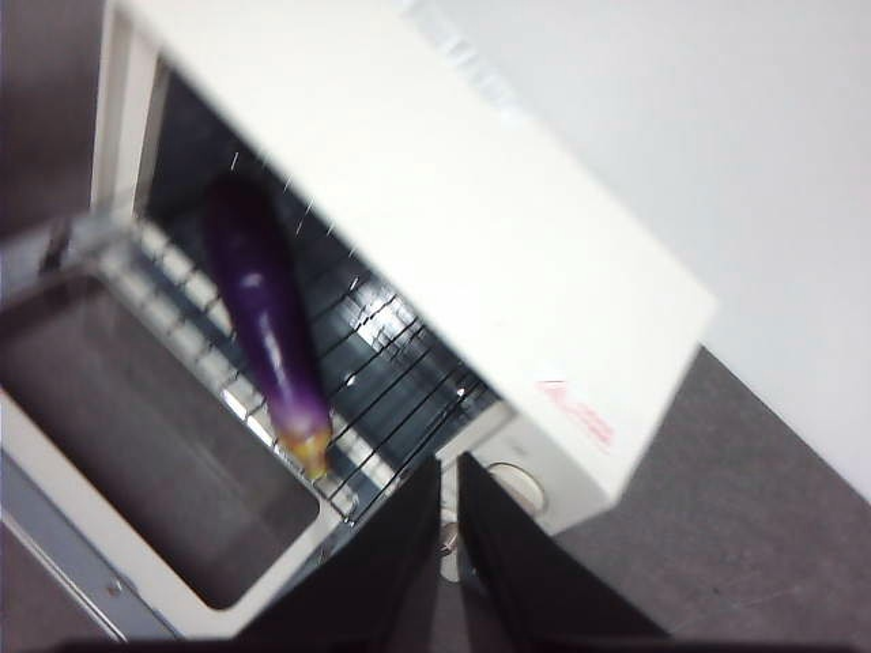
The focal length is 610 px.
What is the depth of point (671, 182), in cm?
68.1
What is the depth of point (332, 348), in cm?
48.2
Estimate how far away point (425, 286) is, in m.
0.307
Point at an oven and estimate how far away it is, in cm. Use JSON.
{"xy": [449, 203], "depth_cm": 34.9}
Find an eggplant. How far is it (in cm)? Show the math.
Pixel: (266, 320)
Endpoints: (222, 176), (322, 475)
Size in pixels = √((322 - 222)² + (475 - 176)²) = 315 px
Actual size ≈ 19.4 cm
Distance from the camera = focal length · actual size / size in pixels = 610 · 19.4 / 315 = 37.6 cm
